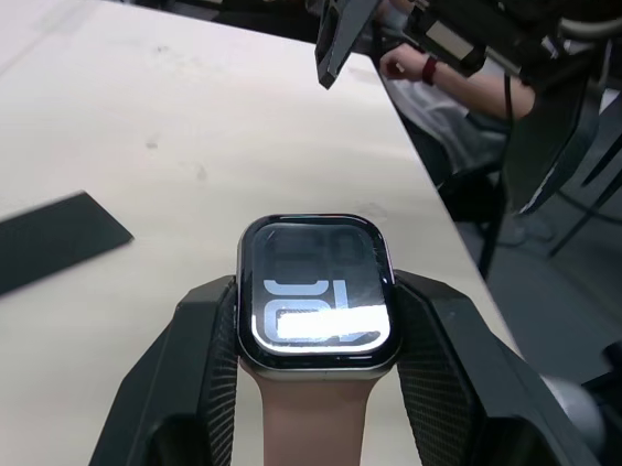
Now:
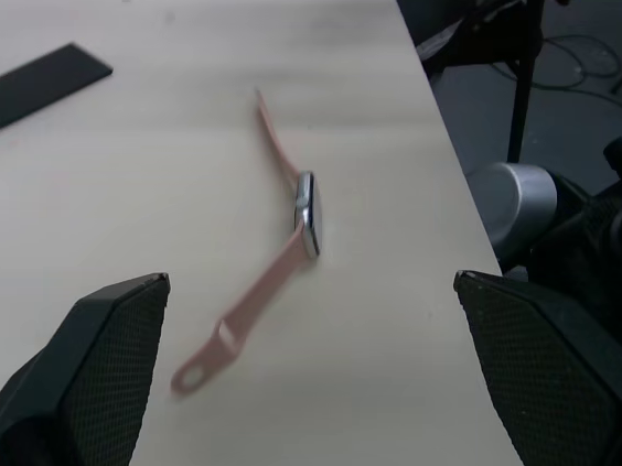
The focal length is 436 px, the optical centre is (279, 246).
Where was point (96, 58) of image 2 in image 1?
[111, 217]
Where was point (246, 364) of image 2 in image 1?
out of view
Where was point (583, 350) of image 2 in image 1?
on the gripper
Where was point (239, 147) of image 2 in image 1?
hidden
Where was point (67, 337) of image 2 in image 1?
on the gripper
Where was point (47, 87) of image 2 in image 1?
[45, 251]
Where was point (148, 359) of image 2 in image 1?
on the gripper
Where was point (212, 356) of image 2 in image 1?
out of view
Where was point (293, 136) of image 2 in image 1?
hidden
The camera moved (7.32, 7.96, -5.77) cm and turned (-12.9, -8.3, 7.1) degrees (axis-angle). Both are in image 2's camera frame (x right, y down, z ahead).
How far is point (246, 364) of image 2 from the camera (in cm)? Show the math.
Match in image 1: out of view, so can't triangulate
Depth ≈ 18.8 cm
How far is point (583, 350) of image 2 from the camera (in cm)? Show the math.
Match in image 1: it moves with the camera, so can't triangulate
Depth ≈ 6.4 cm
